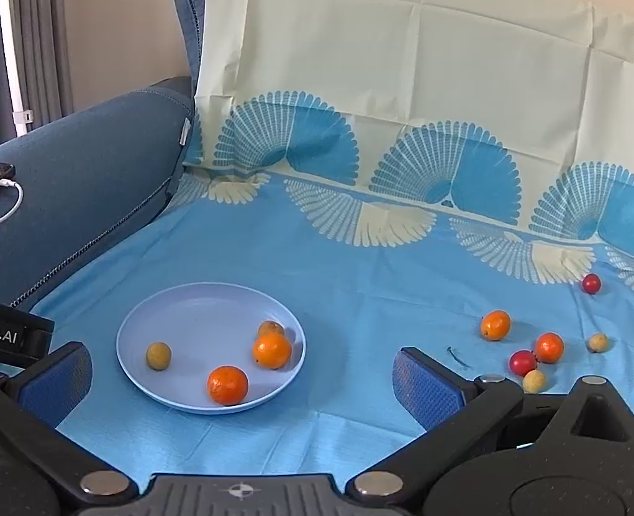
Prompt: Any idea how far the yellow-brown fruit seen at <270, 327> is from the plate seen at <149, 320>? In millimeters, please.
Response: 138 mm

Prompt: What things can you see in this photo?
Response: There is a plate with small round fruits on it, more fruits lying on a patterned cloth, a dark blue sofa arm, a grey curtain and black gripper parts.

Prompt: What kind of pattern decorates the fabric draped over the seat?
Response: It has large fan-shaped motifs, with blue ones on the cream part and cream ones on the blue part.

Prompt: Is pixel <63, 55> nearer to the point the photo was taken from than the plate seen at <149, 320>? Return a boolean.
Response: false

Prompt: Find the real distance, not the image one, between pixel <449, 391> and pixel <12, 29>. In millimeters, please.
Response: 1027 mm

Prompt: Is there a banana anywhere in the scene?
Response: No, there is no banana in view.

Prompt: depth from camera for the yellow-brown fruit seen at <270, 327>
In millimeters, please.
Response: 497 mm

